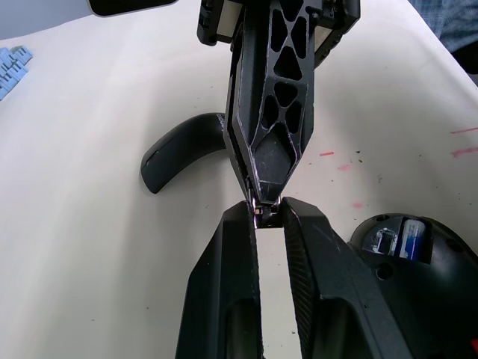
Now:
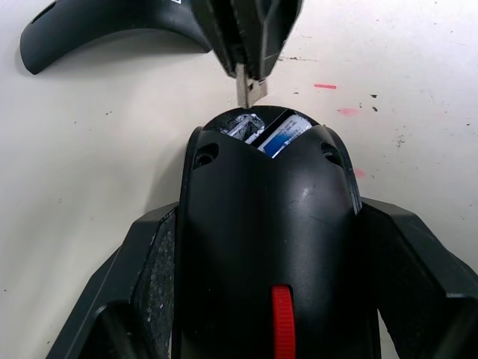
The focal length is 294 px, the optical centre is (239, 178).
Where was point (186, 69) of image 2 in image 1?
hidden
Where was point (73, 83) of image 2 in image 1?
[179, 193]
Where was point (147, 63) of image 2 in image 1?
[216, 168]
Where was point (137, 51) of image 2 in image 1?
[208, 161]
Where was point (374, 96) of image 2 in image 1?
[358, 152]
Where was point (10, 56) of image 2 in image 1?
[136, 185]
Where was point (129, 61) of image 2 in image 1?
[205, 170]
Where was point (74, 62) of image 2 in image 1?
[174, 179]
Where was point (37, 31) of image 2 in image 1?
[152, 170]
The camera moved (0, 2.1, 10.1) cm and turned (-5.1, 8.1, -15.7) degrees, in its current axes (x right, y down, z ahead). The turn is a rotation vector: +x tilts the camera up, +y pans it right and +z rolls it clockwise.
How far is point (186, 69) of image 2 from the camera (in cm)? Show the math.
Match in image 1: hidden, so can't triangulate
Depth by eye ≈ 16.0 cm
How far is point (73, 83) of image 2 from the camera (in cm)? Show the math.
Match in image 1: (179, 193)
Lens distortion: small
Without the rotation = (179, 193) rotated by (5.1, -8.1, 15.7) degrees = (136, 144)
Disparity in x = 136 − 73 = 63 px
Pixels from centre = 136 − 239 = -103 px
Depth = (focal length × move right − pixels from centre × move ahead) / disparity = (294 × 0 − (-103) × 10.1) / 63 = (0 − (-1040.3)) / 63 = 1040.3 / 63 = 16.5 cm
